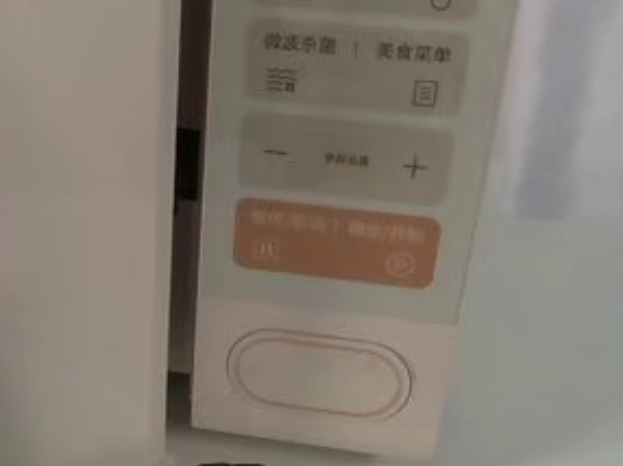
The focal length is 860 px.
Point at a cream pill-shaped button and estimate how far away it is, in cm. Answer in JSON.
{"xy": [279, 369], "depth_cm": 26.9}
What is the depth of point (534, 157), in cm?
56.8
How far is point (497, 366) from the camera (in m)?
0.35
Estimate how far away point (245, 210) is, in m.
0.25
